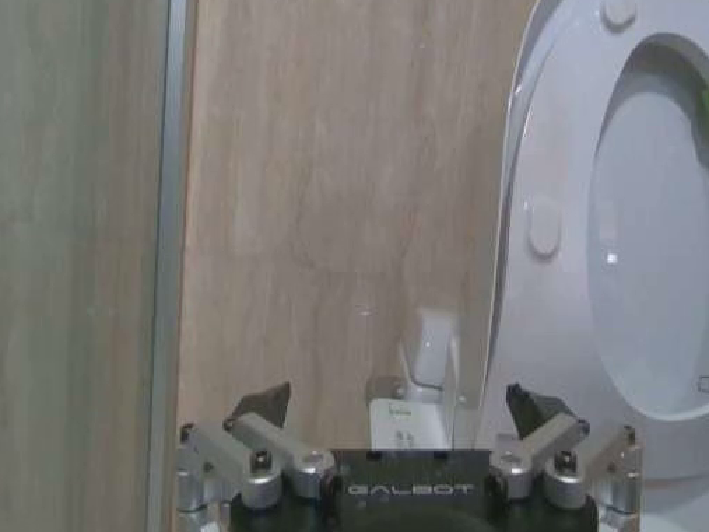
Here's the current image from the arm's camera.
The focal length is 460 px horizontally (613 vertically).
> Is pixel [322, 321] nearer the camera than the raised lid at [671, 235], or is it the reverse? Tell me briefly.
Closer: the raised lid at [671, 235]
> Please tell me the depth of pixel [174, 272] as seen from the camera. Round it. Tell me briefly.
Looks like 71 cm.
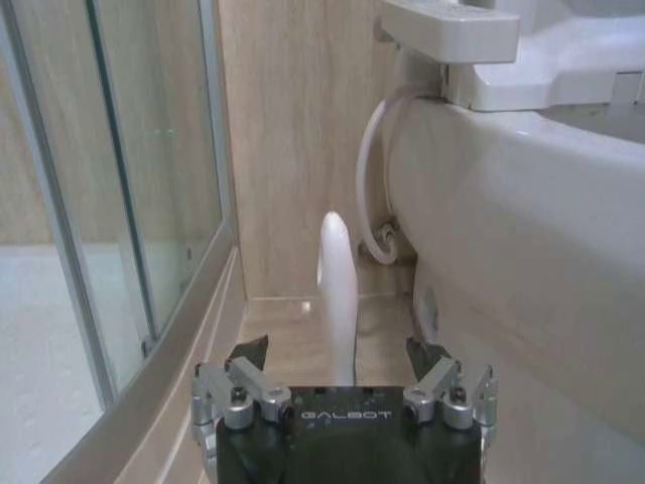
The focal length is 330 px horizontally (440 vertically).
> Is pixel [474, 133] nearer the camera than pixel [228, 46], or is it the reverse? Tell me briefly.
Closer: pixel [474, 133]
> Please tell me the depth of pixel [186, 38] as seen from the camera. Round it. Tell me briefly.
Looks like 58 cm.
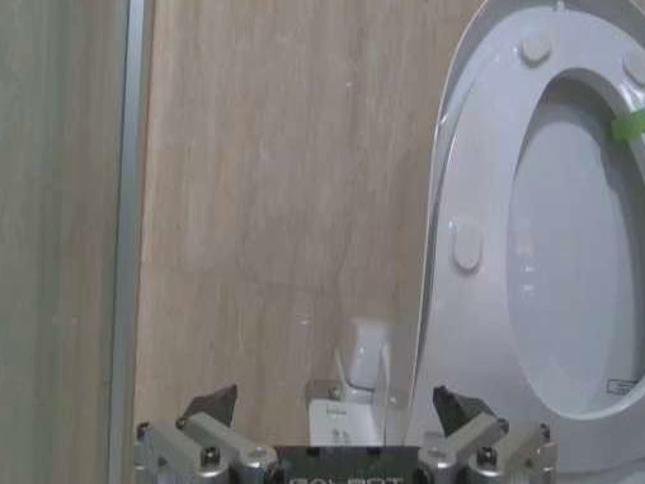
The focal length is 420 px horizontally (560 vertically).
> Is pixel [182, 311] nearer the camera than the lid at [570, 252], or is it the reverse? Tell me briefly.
Closer: the lid at [570, 252]
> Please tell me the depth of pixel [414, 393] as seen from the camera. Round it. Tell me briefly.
Looks like 44 cm.
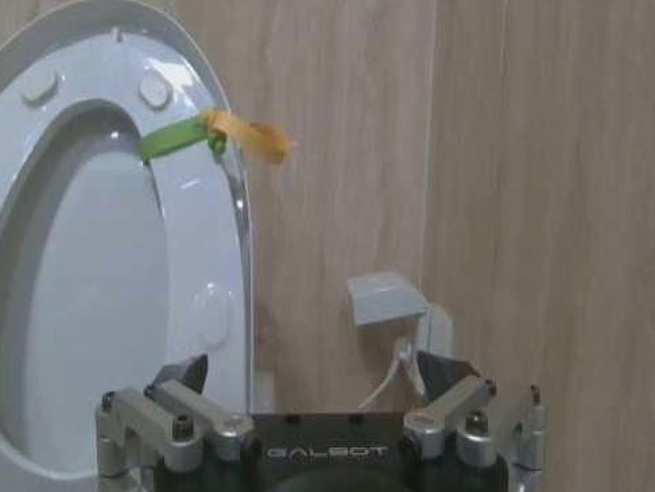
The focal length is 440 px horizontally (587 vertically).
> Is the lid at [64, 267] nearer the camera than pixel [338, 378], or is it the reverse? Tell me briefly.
Closer: the lid at [64, 267]
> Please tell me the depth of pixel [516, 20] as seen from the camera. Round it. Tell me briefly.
Looks like 56 cm.
